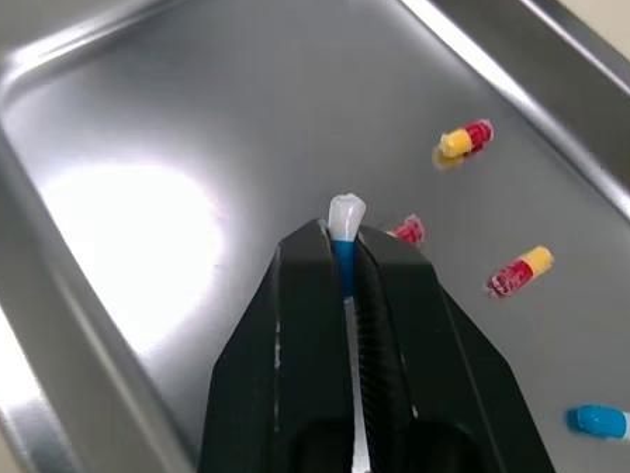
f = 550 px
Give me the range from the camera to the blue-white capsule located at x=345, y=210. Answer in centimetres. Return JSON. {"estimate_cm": 10.5}
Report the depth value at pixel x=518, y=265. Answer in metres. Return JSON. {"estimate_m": 0.178}
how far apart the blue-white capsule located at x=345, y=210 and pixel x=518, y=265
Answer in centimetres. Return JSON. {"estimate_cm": 9.5}
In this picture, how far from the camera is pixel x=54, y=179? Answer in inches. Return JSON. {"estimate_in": 6.8}
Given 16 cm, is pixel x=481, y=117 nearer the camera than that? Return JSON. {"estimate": false}
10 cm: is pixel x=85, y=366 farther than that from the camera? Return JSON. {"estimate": true}
